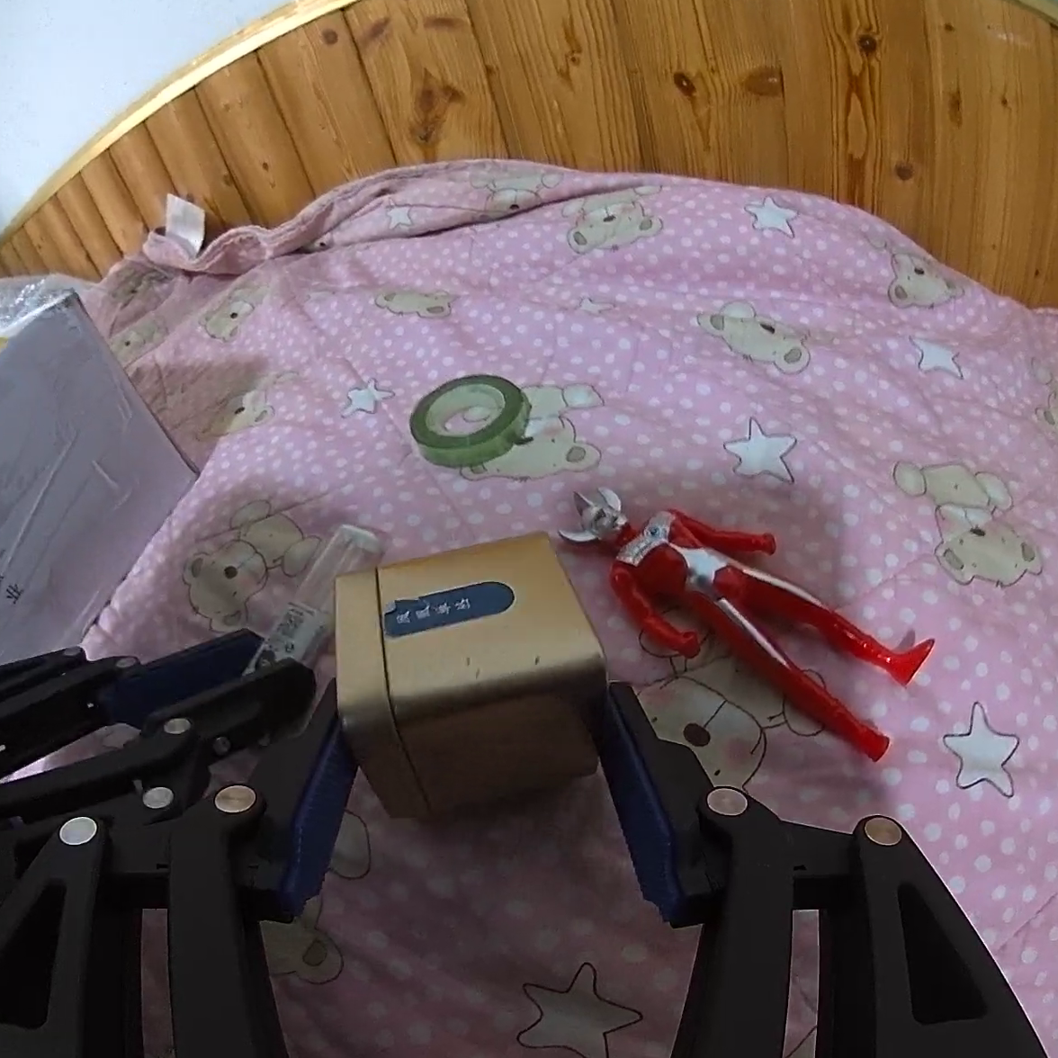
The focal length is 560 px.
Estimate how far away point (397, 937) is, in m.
0.115
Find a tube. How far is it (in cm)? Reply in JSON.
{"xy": [318, 605], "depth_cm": 18.7}
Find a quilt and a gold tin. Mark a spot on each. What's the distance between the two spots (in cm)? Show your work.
Quilt: at (799, 311), depth: about 21.7 cm
Gold tin: at (473, 663), depth: about 9.5 cm
Difference in the image plane: about 20.6 cm
Depth difference = 21.7 - 9.5 = 12.2 cm
Distance = sqrt(difference in the image plane^2 + depth difference^2) = sqrt(20.6^2 + 12.2^2) = 23.9 cm
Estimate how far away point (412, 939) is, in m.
0.114
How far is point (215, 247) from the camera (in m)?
0.422
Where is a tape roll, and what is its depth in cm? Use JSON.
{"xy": [470, 421], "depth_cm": 22.1}
